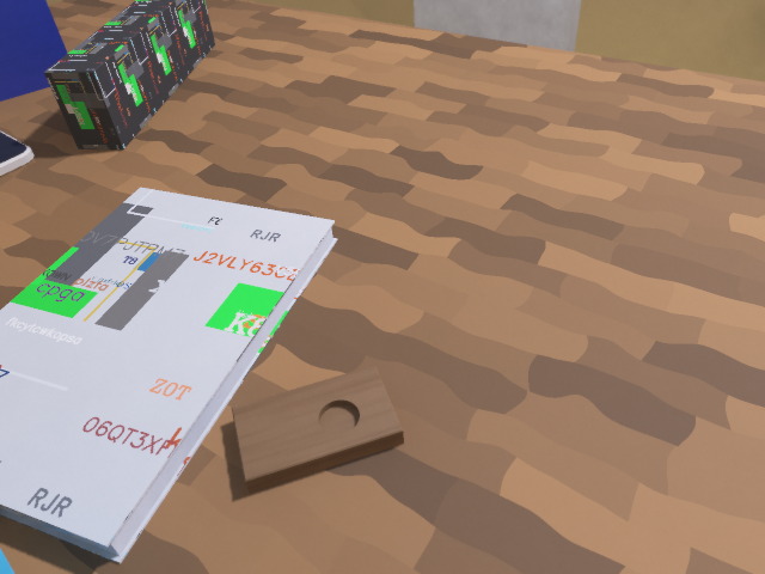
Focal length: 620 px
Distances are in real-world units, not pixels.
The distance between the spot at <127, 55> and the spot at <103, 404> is 28cm.
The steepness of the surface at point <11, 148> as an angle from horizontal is 0 degrees.
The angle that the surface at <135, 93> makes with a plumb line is 0 degrees.
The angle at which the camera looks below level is 42 degrees.
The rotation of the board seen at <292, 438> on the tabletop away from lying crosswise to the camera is 18 degrees.
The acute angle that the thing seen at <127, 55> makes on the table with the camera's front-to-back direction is 12 degrees.
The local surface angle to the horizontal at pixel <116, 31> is 0 degrees.
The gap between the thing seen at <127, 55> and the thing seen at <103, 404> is 8cm.
